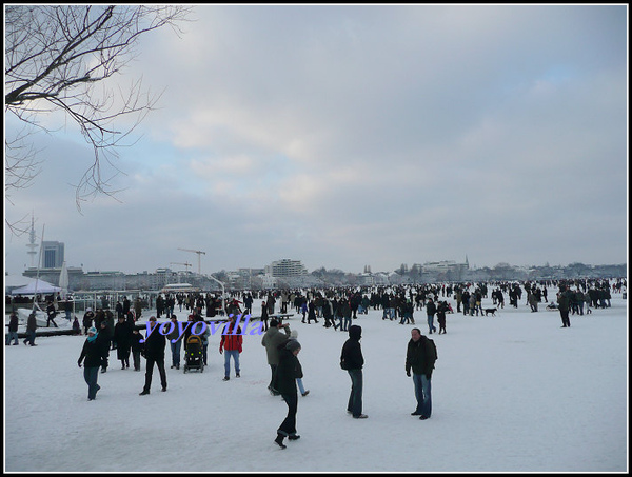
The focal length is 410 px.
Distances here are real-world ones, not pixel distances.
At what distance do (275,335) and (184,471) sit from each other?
3.60 meters

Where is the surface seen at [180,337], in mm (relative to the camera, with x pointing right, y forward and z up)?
(-3825, 11719, -2798)

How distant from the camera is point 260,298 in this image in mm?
60594

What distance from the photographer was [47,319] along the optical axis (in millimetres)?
23266

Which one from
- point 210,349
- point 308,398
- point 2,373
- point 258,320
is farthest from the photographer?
point 258,320

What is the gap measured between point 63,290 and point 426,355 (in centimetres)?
3894

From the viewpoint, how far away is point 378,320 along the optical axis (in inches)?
989

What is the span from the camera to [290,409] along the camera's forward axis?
18.8 feet

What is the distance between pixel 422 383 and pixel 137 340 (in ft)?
27.5

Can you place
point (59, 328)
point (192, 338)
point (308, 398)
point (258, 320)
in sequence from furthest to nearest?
1. point (258, 320)
2. point (59, 328)
3. point (192, 338)
4. point (308, 398)

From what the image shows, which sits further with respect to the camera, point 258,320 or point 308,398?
point 258,320

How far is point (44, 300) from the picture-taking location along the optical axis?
1549 inches

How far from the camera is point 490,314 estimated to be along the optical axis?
85.6 feet

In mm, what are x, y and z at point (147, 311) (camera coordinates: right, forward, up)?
(-13688, 33781, -5921)

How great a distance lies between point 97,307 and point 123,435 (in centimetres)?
2736

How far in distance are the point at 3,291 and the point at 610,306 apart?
105 feet

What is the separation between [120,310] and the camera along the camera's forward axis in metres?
21.7

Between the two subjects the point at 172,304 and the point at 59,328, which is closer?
the point at 59,328

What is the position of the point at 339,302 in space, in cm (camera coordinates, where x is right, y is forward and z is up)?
(122, 2133, -331)

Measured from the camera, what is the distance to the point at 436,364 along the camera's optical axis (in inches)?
435

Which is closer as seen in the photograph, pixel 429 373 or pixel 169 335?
pixel 429 373

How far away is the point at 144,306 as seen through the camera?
114ft

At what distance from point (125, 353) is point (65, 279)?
30883 millimetres
